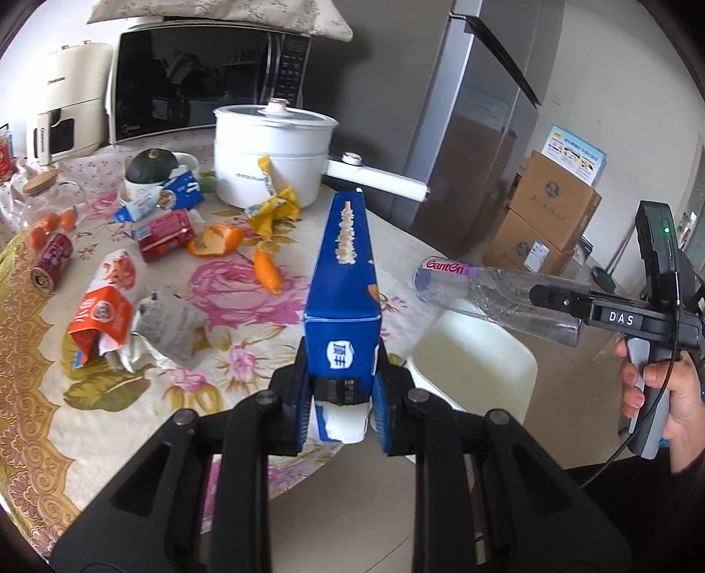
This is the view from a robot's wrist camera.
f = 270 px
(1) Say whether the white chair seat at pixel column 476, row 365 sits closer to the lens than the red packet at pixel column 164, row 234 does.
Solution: No.
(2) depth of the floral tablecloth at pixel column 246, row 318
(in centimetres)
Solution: 28.8 cm.
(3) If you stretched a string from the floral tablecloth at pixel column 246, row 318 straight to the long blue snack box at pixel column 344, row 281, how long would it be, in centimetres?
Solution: 22.3 cm.
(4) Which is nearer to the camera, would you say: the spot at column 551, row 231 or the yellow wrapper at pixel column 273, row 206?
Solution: The yellow wrapper at pixel column 273, row 206.
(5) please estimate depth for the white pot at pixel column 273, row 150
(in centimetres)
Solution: 38.3 cm.
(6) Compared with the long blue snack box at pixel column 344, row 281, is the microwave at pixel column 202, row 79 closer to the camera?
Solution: No.
